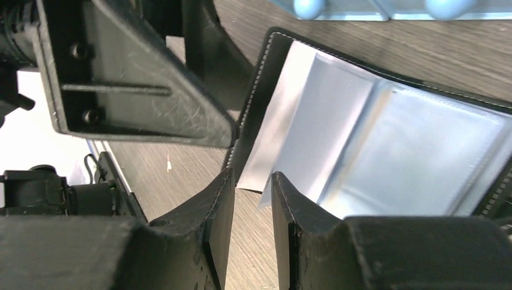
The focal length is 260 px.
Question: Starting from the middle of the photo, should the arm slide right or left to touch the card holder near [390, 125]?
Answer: right

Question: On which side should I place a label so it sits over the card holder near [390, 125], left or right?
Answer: right

